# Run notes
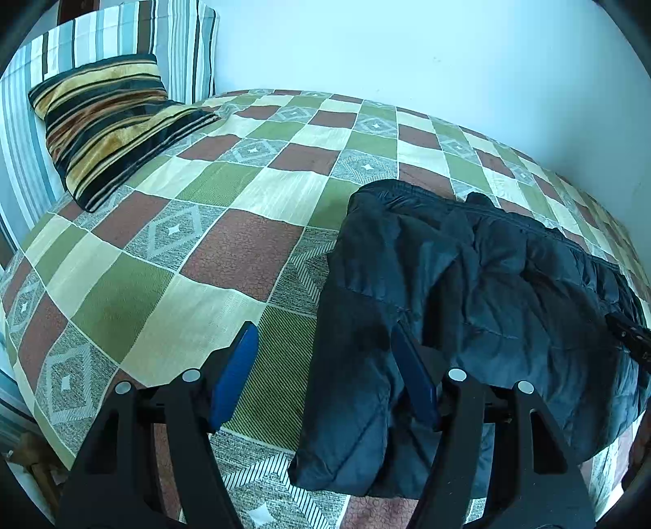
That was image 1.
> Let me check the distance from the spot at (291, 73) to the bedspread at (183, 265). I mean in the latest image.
77.9 cm
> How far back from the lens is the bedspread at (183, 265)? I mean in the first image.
22.0 cm
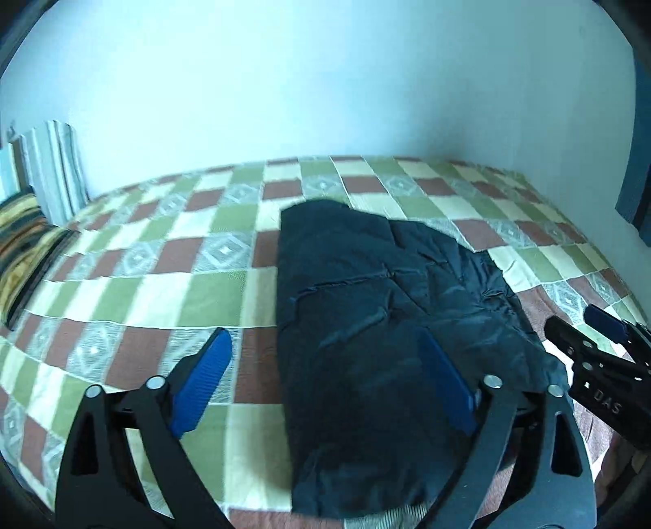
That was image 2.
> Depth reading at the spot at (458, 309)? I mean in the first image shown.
13.3 cm
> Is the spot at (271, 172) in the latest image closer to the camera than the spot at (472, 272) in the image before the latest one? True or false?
false
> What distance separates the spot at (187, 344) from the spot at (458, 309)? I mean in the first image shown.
19.4 cm
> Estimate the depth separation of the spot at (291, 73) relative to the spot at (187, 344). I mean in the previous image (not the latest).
49.5 cm
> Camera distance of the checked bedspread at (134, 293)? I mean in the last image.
32.8 cm
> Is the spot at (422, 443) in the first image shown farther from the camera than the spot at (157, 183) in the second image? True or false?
false
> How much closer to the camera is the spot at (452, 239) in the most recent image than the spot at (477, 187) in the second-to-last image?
11.8 cm
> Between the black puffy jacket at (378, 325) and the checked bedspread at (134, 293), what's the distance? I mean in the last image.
38.7 cm
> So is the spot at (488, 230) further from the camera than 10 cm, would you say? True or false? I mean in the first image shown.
true
